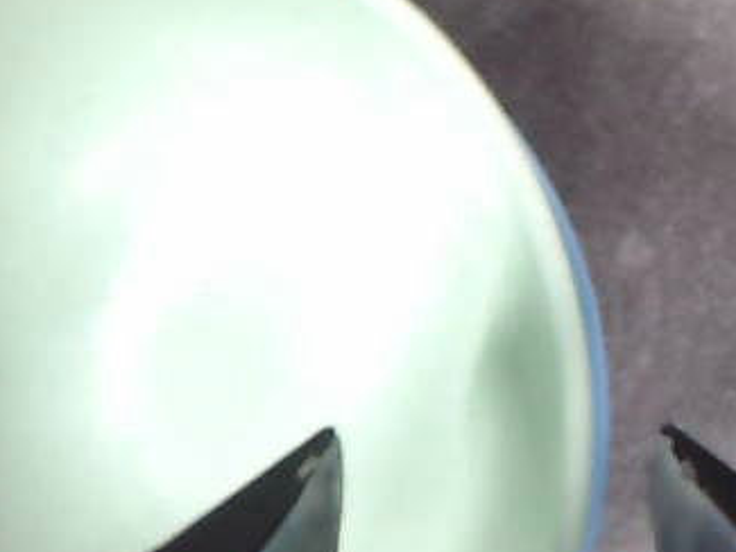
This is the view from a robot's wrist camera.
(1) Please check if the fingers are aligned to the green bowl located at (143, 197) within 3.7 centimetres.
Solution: no
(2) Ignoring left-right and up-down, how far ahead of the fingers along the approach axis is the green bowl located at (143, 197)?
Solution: 6.4 centimetres
